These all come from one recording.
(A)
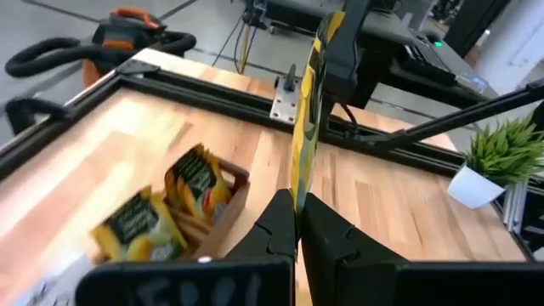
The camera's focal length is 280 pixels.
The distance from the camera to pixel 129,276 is 4 cm.
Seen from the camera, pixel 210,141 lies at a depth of 45 cm.
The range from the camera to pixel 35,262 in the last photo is 26 cm.
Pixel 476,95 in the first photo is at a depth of 75 cm.
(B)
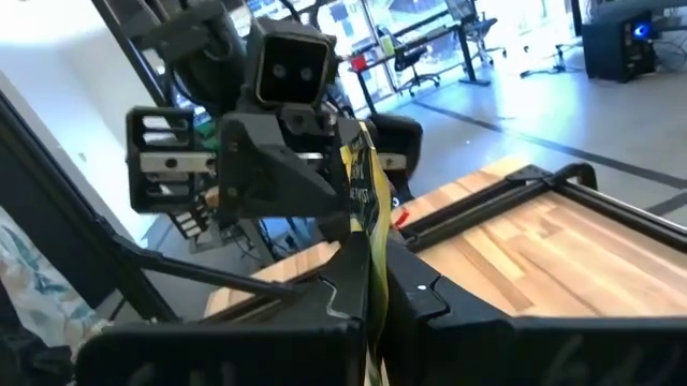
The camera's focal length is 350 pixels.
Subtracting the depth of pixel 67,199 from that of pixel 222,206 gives -31 cm.
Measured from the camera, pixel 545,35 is 421 cm away.
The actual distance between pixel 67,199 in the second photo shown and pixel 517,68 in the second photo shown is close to 473 cm.
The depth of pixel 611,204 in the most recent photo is 53 cm.
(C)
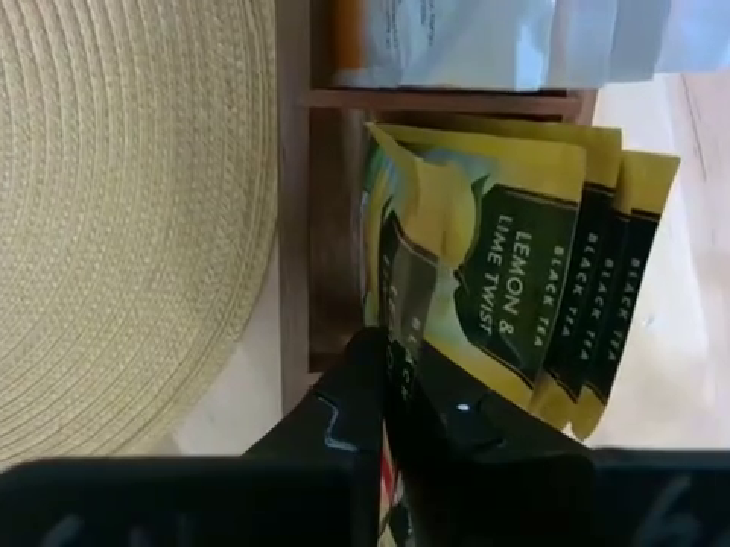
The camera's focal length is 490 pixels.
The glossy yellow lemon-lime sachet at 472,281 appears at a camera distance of 13 cm.
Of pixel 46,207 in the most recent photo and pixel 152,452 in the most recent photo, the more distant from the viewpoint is pixel 152,452 in the most recent photo.
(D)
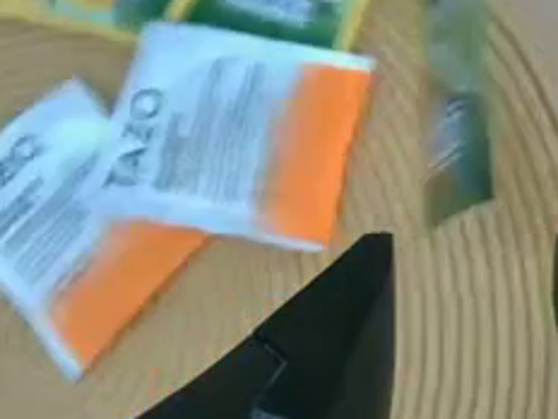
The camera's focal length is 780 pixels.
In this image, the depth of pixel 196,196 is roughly 25 cm.
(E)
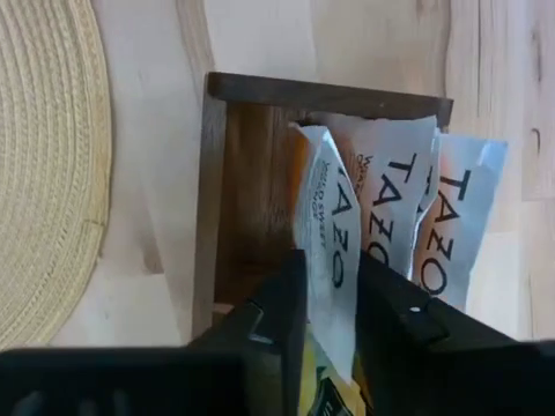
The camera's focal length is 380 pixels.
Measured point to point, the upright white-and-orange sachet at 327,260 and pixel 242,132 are 9 cm apart.
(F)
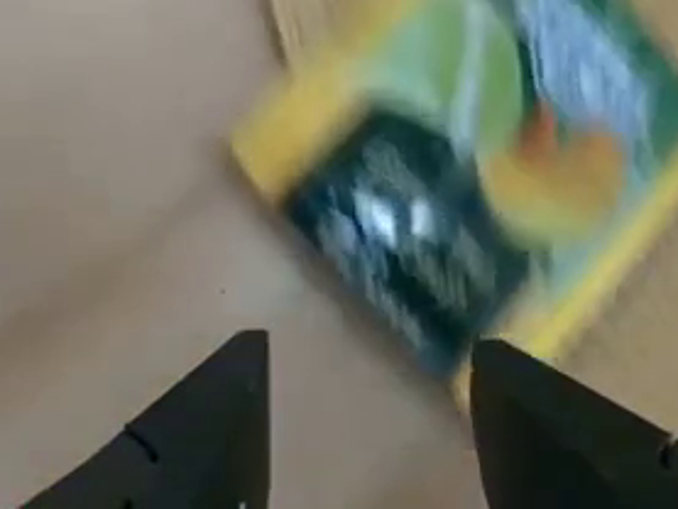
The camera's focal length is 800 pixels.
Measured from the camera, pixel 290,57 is 13 cm away.
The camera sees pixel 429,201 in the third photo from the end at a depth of 23 cm.
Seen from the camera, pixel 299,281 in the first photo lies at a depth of 31 cm.
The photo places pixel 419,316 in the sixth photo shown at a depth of 13 cm.
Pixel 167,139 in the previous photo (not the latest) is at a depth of 17 cm.
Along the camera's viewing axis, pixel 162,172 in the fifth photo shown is 18 cm out.
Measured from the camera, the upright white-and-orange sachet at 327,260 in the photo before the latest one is 11 cm away.
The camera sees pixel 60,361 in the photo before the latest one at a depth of 3 cm.
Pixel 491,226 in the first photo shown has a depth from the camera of 46 cm.
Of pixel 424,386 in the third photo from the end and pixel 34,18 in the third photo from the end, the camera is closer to pixel 424,386 in the third photo from the end.
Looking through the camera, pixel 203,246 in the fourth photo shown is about 25 cm away.
